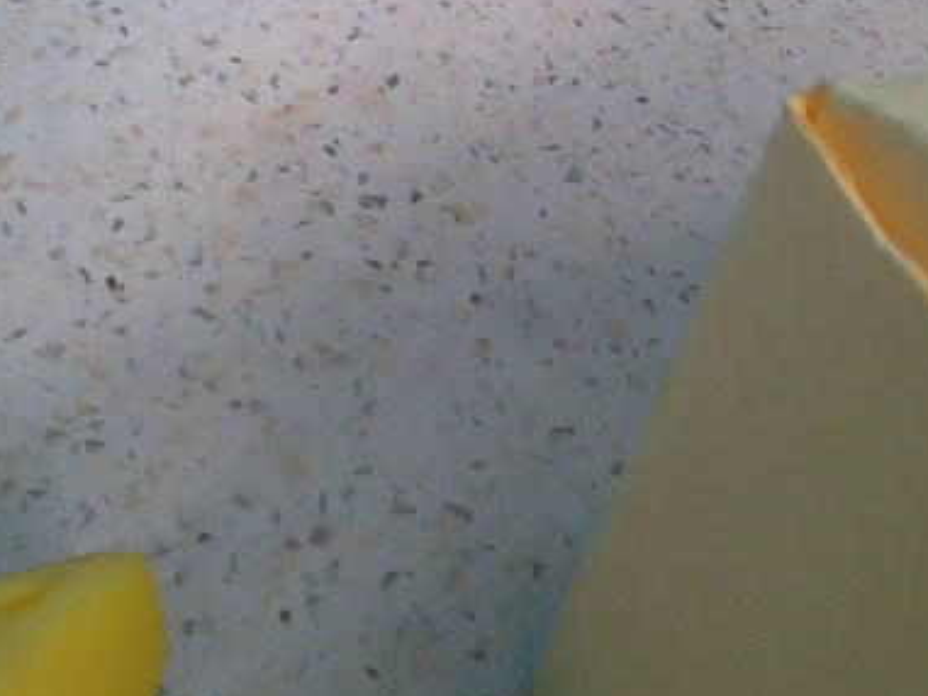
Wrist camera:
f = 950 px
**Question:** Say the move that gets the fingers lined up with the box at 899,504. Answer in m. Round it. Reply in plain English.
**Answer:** Go 0.02m right and 0.03m up.

